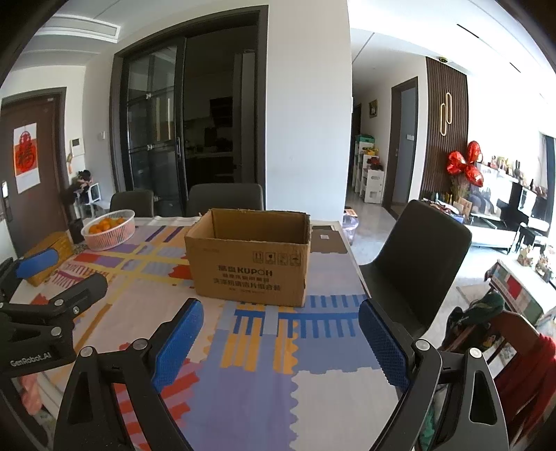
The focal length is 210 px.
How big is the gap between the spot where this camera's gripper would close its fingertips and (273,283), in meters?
0.265

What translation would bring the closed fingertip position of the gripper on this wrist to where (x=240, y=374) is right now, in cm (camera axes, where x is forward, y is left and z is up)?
(15.2, 6.4, -17.4)

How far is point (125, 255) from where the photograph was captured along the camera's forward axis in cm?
56.9

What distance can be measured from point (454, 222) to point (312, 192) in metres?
1.082

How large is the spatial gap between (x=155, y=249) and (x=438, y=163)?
2755 mm

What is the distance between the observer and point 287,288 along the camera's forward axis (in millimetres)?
391

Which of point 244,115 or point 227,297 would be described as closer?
point 227,297

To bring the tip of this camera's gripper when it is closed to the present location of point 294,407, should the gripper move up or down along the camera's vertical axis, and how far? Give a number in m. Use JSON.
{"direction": "down", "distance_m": 0.200}

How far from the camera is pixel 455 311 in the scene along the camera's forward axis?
40.5 centimetres

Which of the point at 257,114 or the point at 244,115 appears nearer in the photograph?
the point at 257,114

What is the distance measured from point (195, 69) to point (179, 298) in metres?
1.931

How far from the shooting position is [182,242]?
0.662 metres

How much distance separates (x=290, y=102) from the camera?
4.074 feet

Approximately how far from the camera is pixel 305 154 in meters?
1.406

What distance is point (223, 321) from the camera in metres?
0.379

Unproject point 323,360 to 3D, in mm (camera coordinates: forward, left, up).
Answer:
(305, -70, -199)

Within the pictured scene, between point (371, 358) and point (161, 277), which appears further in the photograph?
point (161, 277)

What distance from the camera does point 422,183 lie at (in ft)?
6.749

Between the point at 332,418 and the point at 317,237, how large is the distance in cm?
55.8

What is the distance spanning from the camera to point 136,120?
1442mm

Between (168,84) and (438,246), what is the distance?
213.1cm

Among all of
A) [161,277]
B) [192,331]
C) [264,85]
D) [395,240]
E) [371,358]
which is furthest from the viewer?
[264,85]

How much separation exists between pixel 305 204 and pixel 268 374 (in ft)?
4.553

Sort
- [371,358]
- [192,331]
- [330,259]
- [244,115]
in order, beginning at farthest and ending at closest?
[244,115], [330,259], [371,358], [192,331]

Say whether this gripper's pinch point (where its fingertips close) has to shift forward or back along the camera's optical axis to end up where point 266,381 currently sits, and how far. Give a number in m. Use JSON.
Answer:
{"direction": "forward", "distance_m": 0.143}

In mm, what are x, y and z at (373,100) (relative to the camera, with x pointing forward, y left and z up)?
(3287, -1828, 2746)

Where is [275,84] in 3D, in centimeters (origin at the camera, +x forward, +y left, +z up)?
(118.5, 4.1, 105.2)
